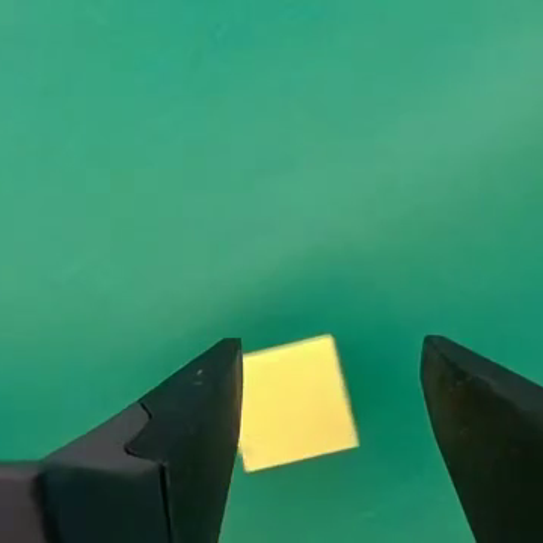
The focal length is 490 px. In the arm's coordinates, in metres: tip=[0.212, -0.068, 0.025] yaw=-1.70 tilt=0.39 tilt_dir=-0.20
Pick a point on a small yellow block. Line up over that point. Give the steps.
Small yellow block: at (297, 414)
Going straight down, the gripper lands at: (318, 350)
Gap right in the image ≈ -0.006 m
Gap up in the image ≈ -0.017 m
Image right, in the arm's axes = (cos(yaw), sin(yaw)) = (cos(-1.70), sin(-1.70)) = (-0.129, -0.992)
Image up, in the arm's axes = (-sin(yaw), cos(yaw)) = (0.992, -0.129)
Move = gap right × image right + gap up × image up = -0.006 × (-0.129, -0.992) + (-0.017) × (0.992, -0.129) = (-0.016, 0.008) m
Target = tip + move = (0.212, -0.068) + (-0.016, 0.008) = (0.196, -0.060) m
Distance to move = √((-0.016)² + 0.008²) = 0.018 m
Lined up before moving (within 0.02 m)? 0.018 < 0.02, so yes
